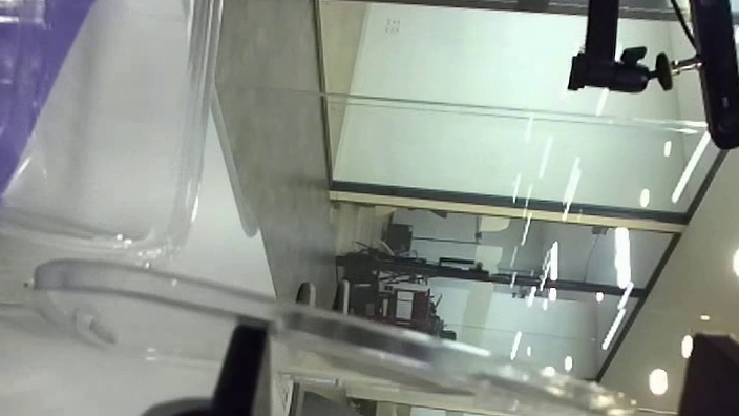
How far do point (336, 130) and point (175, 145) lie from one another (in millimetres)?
5290

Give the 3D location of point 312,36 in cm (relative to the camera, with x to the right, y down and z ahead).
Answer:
(-35.0, -103.3, 474.6)

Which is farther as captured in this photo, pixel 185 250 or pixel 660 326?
pixel 660 326

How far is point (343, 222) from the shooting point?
20.651ft

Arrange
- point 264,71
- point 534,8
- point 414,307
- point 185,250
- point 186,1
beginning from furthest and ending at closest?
point 414,307, point 534,8, point 264,71, point 185,250, point 186,1

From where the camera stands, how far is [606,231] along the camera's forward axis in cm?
591.5

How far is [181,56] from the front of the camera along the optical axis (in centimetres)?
43.6

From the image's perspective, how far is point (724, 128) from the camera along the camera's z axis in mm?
757

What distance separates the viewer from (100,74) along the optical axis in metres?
0.34

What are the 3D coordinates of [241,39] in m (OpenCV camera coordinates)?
(-0.525, -0.688, 3.203)

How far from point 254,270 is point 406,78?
4752mm

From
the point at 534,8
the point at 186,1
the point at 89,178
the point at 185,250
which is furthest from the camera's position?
the point at 534,8

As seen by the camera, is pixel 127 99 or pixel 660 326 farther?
pixel 660 326

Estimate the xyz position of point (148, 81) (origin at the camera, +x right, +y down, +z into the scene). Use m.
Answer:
(-0.112, -0.064, 0.393)

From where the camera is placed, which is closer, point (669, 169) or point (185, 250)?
point (185, 250)

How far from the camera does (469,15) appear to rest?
198.56 inches

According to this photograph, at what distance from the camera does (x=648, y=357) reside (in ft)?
19.99

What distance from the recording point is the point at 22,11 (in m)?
0.28

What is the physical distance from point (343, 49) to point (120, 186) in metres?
5.03

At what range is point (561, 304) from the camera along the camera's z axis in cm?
636.3

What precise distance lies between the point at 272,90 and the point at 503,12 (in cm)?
189.8

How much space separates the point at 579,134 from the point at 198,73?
5.20m

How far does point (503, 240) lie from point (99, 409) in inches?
231.26
